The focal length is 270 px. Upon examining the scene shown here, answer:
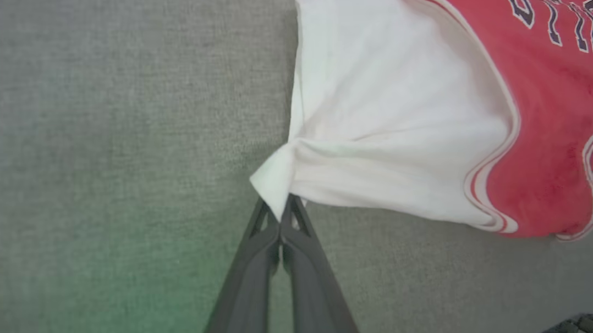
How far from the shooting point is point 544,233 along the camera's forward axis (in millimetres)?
151

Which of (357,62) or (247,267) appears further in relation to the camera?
(357,62)

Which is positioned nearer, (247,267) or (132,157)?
(247,267)

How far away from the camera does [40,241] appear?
0.313 ft

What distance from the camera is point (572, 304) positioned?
0.151m

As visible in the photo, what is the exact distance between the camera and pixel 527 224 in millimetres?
147

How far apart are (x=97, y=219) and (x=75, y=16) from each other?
9.7 centimetres

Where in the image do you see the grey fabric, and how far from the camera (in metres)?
(98,300), 0.097 metres

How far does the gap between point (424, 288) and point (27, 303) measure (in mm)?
158

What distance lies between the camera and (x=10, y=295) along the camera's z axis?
0.297ft

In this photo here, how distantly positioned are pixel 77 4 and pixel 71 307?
5.27 inches

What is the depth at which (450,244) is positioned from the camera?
135 millimetres

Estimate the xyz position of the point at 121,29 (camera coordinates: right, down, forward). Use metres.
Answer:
(-0.082, -0.064, 0.117)

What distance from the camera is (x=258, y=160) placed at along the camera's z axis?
0.117 m

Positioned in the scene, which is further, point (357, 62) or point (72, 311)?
point (357, 62)

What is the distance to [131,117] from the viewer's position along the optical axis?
0.361 feet

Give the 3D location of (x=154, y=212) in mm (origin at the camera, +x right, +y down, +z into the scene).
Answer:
(-56, 18, 105)

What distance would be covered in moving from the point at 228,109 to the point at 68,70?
0.072 metres
